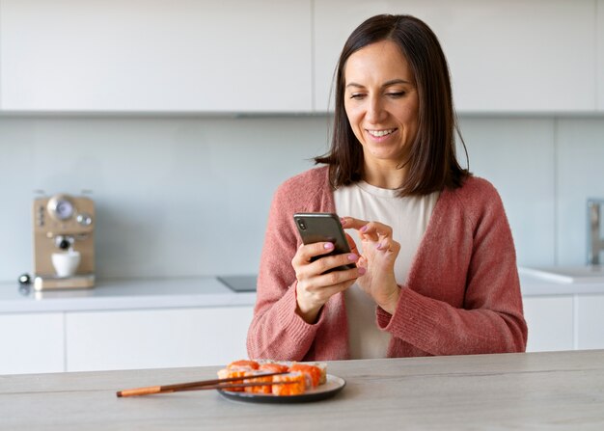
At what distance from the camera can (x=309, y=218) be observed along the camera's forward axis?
1.32 meters

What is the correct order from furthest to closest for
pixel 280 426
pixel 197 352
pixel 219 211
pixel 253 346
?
pixel 219 211, pixel 197 352, pixel 253 346, pixel 280 426

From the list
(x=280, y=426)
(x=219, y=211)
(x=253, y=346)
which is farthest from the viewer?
(x=219, y=211)

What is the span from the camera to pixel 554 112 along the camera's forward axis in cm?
302

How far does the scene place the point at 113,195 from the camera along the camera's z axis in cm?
306

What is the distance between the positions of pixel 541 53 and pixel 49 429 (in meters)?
2.34

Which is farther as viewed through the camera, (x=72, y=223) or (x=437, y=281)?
(x=72, y=223)

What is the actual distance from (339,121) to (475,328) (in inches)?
19.2

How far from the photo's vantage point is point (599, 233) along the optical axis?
11.0 ft

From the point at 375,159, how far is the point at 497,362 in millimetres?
487

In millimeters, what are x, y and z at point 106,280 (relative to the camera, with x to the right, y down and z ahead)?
(-685, 227, 3033)

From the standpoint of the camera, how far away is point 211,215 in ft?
10.3

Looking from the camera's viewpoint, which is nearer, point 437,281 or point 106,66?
point 437,281

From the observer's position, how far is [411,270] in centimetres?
163

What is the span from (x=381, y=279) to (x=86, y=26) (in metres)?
1.61

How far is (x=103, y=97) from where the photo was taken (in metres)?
2.70

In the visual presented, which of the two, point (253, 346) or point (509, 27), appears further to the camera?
point (509, 27)

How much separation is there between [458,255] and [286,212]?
342mm

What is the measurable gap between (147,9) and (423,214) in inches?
55.0

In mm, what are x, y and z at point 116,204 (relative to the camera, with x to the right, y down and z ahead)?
(-658, -38, 3064)

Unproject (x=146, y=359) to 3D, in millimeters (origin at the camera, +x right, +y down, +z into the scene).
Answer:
(-463, 427, 2568)

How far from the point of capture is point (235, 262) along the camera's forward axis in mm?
3139

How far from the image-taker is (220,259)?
123 inches
